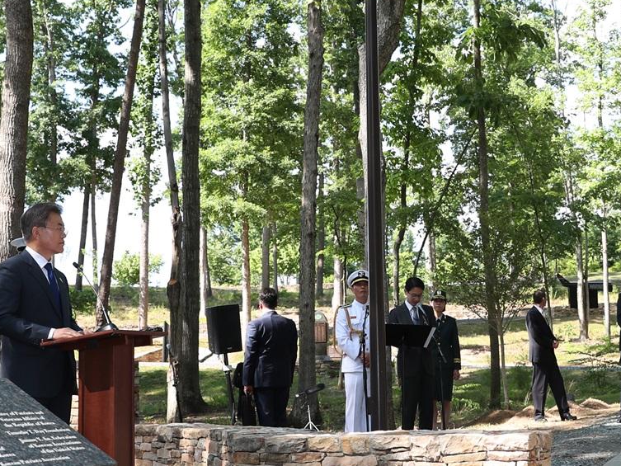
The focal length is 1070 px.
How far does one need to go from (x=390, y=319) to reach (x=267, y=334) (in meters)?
1.52

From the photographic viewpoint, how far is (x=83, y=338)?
570 cm

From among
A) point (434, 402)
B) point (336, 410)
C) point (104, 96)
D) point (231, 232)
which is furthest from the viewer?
point (231, 232)

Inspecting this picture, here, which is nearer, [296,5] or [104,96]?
[296,5]

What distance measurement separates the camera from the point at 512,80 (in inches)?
1279

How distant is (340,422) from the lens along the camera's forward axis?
18372 millimetres

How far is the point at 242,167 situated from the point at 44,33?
14.9 meters

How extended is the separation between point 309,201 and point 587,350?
1818cm

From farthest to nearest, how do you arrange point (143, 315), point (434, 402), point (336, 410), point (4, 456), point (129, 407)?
point (143, 315)
point (336, 410)
point (434, 402)
point (129, 407)
point (4, 456)

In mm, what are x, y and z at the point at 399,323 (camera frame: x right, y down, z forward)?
(1087, 1107, 12927)

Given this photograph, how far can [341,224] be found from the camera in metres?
36.2

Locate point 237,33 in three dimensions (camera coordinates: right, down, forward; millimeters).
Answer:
(-2092, -5858, 32401)

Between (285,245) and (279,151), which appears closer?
(279,151)

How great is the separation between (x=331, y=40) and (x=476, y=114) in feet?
33.7

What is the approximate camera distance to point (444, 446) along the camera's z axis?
8383 millimetres

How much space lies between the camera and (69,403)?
692 cm

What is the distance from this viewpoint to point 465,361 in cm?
3016

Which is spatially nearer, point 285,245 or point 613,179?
point 613,179

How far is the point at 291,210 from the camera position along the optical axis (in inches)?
1258

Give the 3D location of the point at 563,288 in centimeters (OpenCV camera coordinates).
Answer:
(1022, 222, 4223)

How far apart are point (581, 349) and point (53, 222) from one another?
27.8m

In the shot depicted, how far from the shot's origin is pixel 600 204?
32.9 m

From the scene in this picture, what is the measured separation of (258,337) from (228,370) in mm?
2109
